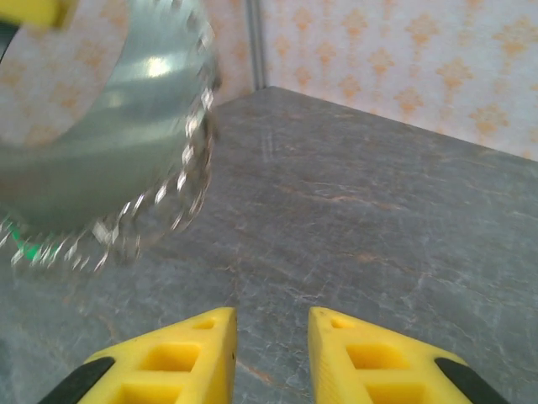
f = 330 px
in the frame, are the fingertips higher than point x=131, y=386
yes

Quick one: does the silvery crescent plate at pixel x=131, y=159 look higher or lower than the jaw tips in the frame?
higher

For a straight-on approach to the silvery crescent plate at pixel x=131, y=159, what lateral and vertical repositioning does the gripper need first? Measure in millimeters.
left by 58 millimeters, up by 29 millimeters

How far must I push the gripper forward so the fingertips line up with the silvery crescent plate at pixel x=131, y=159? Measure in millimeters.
59 millimeters

